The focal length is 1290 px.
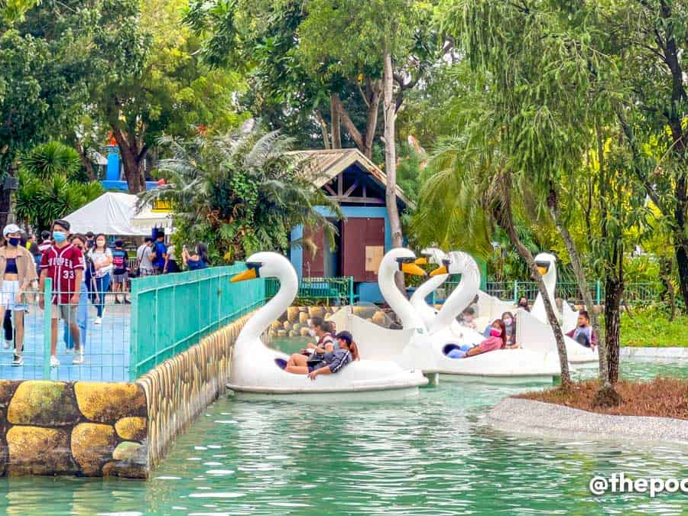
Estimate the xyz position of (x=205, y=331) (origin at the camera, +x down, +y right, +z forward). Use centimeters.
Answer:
(113, -213, 1992)

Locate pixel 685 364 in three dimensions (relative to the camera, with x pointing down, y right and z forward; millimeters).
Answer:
(2181, 7006, 26462)

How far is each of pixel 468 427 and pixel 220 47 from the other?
1049 inches

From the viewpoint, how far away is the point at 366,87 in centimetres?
4699

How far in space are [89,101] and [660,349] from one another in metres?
27.2

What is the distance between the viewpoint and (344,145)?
58754 mm

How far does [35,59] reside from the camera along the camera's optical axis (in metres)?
35.3

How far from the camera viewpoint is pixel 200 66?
46.4 m

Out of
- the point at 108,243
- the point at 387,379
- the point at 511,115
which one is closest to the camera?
the point at 511,115

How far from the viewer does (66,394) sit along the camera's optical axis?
42.2 ft

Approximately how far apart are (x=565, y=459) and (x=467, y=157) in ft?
16.5

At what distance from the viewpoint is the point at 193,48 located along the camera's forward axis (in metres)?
52.0

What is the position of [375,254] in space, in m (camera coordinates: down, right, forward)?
(-0.09, 0.98, 40.08)

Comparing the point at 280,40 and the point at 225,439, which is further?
the point at 280,40

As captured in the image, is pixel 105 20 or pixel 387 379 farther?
pixel 105 20

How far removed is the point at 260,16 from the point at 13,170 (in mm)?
9505

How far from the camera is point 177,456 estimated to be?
14446mm

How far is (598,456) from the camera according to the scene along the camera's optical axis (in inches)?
571

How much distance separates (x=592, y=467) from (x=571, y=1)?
5859mm

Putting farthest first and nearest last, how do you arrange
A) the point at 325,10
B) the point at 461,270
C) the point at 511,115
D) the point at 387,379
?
the point at 325,10 → the point at 461,270 → the point at 387,379 → the point at 511,115

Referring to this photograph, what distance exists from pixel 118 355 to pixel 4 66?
73.1 feet

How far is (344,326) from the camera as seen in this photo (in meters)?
24.7
